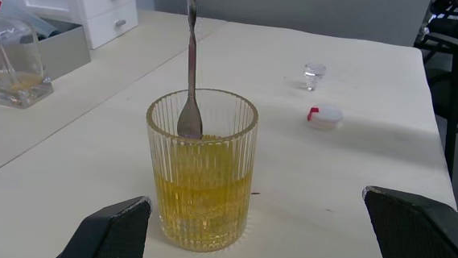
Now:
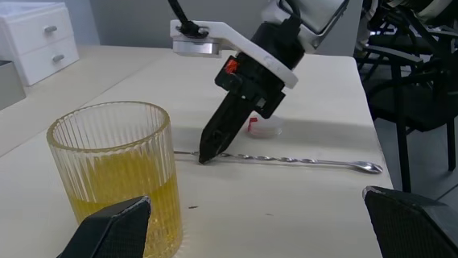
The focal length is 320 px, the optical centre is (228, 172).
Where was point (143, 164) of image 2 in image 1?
[232, 155]
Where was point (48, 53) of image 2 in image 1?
[112, 18]
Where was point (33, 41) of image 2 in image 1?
[101, 5]
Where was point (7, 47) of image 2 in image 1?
[77, 10]
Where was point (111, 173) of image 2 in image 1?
[202, 161]
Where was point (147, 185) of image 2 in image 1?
[231, 175]
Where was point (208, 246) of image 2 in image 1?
[270, 233]
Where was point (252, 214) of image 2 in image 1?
[312, 208]
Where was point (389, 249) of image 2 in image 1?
on the gripper
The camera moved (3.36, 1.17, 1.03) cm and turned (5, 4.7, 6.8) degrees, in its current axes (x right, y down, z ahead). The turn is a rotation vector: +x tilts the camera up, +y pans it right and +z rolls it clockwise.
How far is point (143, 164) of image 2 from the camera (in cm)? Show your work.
Same point in image 1: (232, 155)
Lens distortion: small
Corrected for the turn = (232, 155) rotated by (-5, -4.7, -6.8) degrees = (205, 184)
Disparity in x = 205 − 143 = 62 px
Pixels from centre = 205 − 228 = -23 px
Depth = (focal length × move right − pixels from centre × move ahead) / disparity = (320 × 3.36 − (-23) × 1.03) / 62 = (1075.2 − (-23.69)) / 62 = 1098.89 / 62 = 17.7 cm
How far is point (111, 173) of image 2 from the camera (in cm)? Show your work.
Same point in image 1: (202, 161)
Lens distortion: small
Corrected for the turn = (202, 161) rotated by (-5, -4.7, -6.8) degrees = (176, 194)
Disparity in x = 176 − 111 = 65 px
Pixels from centre = 176 − 228 = -52 px
Depth = (focal length × move right − pixels from centre × move ahead) / disparity = (320 × 3.36 − (-52) × 1.03) / 65 = (1075.2 − (-53.56)) / 65 = 1128.76 / 65 = 17.4 cm
